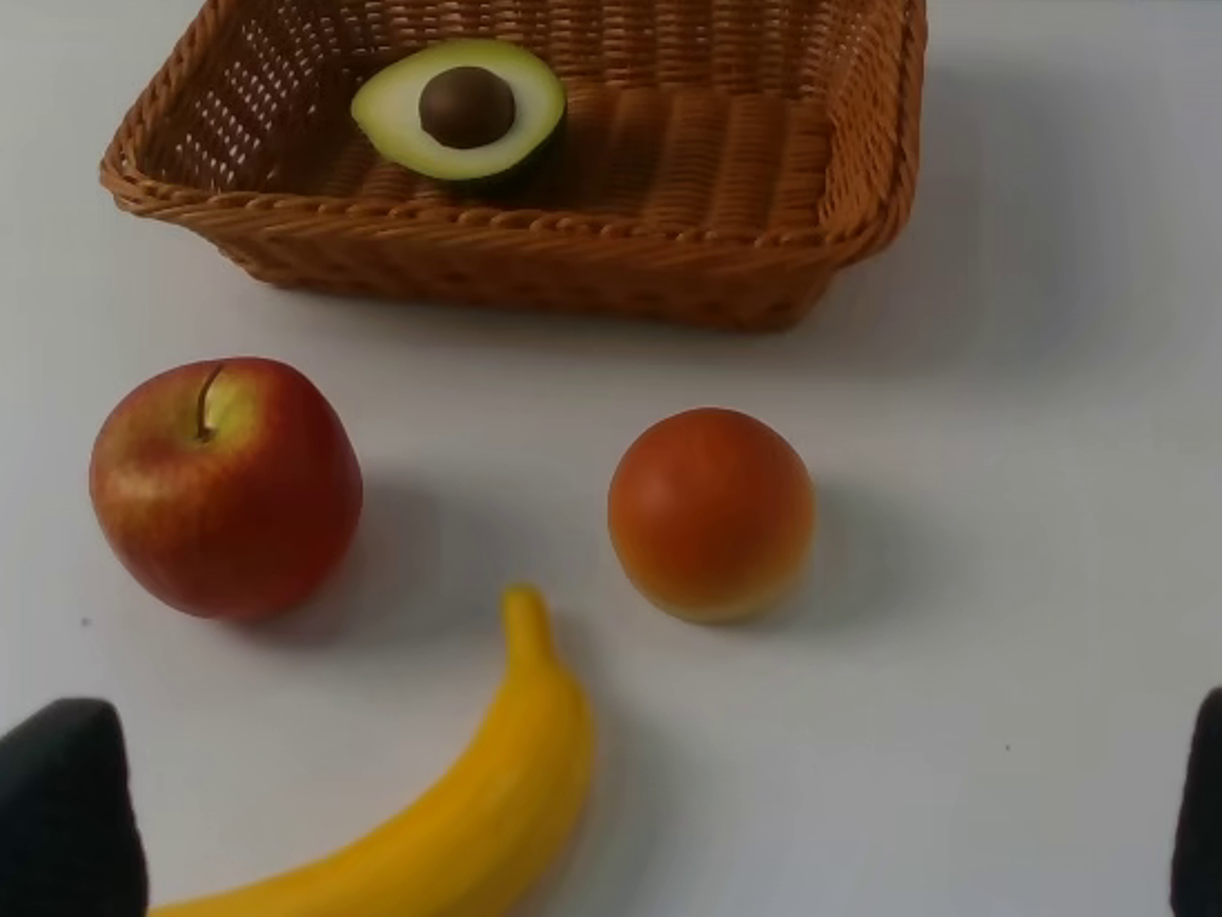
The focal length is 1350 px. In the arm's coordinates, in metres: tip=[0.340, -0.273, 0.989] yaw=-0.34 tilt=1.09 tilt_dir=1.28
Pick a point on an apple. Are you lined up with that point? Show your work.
Apple: pixel (225, 486)
Going straight down, the gripper lands: below the picture
Gap right in the picture ≈ -0.128 m
Gap up in the picture ≈ 0.177 m
Picture right, in the arm's axes = (cos(yaw), sin(yaw)) = (cos(-0.34), sin(-0.34)) = (0.943, -0.333)
Picture up, in the arm's axes = (-sin(yaw), cos(yaw)) = (0.333, 0.943)
Move = gap right · picture right + gap up · picture up = -0.128 · (0.943, -0.333) + 0.177 · (0.333, 0.943) = (-0.062, 0.210) m
Target = tip + move = (0.340, -0.273) + (-0.062, 0.210) = (0.278, -0.063) m
Distance to move = √((-0.062)² + 0.210²) = 0.219 m
Lined up (within 0.02 m)? 0.219 ≥ 0.02, so no
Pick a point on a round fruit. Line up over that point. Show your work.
Round fruit: pixel (713, 513)
Going straight down, the gripper lands: below the picture
Gap right in the picture ≈ 0.012 m
Gap up in the picture ≈ 0.173 m
Picture right, in the arm's axes = (cos(yaw), sin(yaw)) = (cos(-0.34), sin(-0.34)) = (0.943, -0.333)
Picture up, in the arm's axes = (-sin(yaw), cos(yaw)) = (0.333, 0.943)
Move = gap right · picture right + gap up · picture up = 0.012 · (0.943, -0.333) + 0.173 · (0.333, 0.943) = (0.069, 0.159) m
Target = tip + move = (0.340, -0.273) + (0.069, 0.159) = (0.409, -0.114) m
Distance to move = √(0.069² + 0.159²) = 0.173 m
Lined up already (within 0.02 m)? 0.173 ≥ 0.02, so no
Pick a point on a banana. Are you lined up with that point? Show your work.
Banana: pixel (437, 809)
Going straight down, the gripper lands: below the picture
Gap right in the picture ≈ -0.067 m
Gap up in the picture ≈ 0.090 m
Picture right, in the arm's axes = (cos(yaw), sin(yaw)) = (cos(-0.34), sin(-0.34)) = (0.943, -0.333)
Picture up, in the arm's axes = (-sin(yaw), cos(yaw)) = (0.333, 0.943)
Move = gap right · picture right + gap up · picture up = -0.067 · (0.943, -0.333) + 0.090 · (0.333, 0.943) = (-0.033, 0.107) m
Target = tip + move = (0.340, -0.273) + (-0.033, 0.107) = (0.307, -0.166) m
Distance to move = √((-0.033)² + 0.107²) = 0.112 m
Lined up (within 0.02 m)? 0.112 ≥ 0.02, so no
